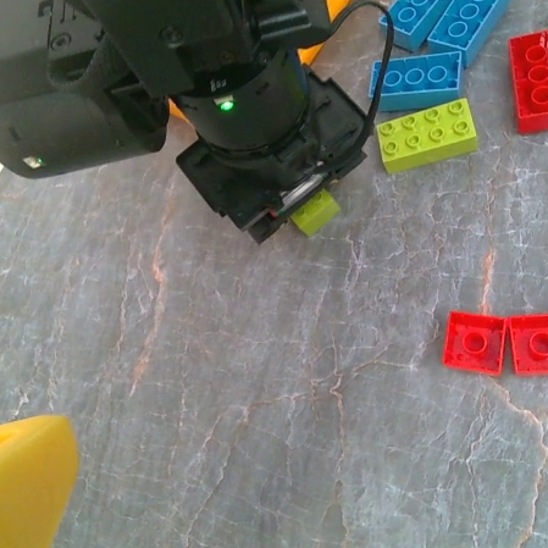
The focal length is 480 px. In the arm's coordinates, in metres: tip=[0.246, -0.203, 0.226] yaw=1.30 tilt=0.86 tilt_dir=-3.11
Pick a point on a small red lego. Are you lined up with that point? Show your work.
Small red lego: pixel (476, 336)
Where the gripper would land if lowered vertically: (440, 439)
Offset right in the image ≈ 0.027 m
Offset up in the image ≈ 0.055 m
Image right, in the arm's axes = (cos(yaw), sin(yaw)) = (cos(1.30), sin(1.30)) = (0.267, 0.964)
Image up, in the arm's axes = (-sin(yaw), cos(yaw)) = (-0.964, 0.267)
Move = offset right × image right + offset up × image up = 0.027 × (0.267, 0.964) + 0.055 × (-0.964, 0.267) = (-0.046, 0.041) m
Target = tip + move = (0.246, -0.203) + (-0.046, 0.041) = (0.200, -0.162) m
Distance to move = √((-0.046)² + 0.041²) = 0.062 m
Lined up (within 0.02 m)? 0.062 ≥ 0.02, so no
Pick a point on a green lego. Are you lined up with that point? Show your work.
Green lego: pixel (427, 137)
Where the gripper would land if lowered vertically: (440, 439)
Offset right in the image ≈ 0.014 m (as if seen from straight overhead; perspective puts the point's pixel left of the landing spot)
Offset up in the image ≈ 0.194 m
Image right, in the arm's axes = (cos(yaw), sin(yaw)) = (cos(1.30), sin(1.30)) = (0.267, 0.964)
Image up, in the arm's axes = (-sin(yaw), cos(yaw)) = (-0.964, 0.267)
Move = offset right × image right + offset up × image up = 0.014 × (0.267, 0.964) + 0.194 × (-0.964, 0.267) = (-0.183, 0.065) m
Target = tip + move = (0.246, -0.203) + (-0.183, 0.065) = (0.063, -0.138) m
Distance to move = √((-0.183)² + 0.065²) = 0.194 m
Lined up (within 0.02 m)? 0.194 ≥ 0.02, so no
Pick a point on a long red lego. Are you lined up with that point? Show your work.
Long red lego: pixel (538, 61)
Where the gripper would land if lowered vertically: (440, 439)
Offset right in the image ≈ 0.089 m
Offset up in the image ≈ 0.229 m
Image right, in the arm's axes = (cos(yaw), sin(yaw)) = (cos(1.30), sin(1.30)) = (0.267, 0.964)
Image up, in the arm's axes = (-sin(yaw), cos(yaw)) = (-0.964, 0.267)
Move = offset right × image right + offset up × image up = 0.089 × (0.267, 0.964) + 0.229 × (-0.964, 0.267) = (-0.197, 0.147) m
Target = tip + move = (0.246, -0.203) + (-0.197, 0.147) = (0.049, -0.056) m
Distance to move = √((-0.197)² + 0.147²) = 0.246 m
Lined up (within 0.02 m)? 0.246 ≥ 0.02, so no
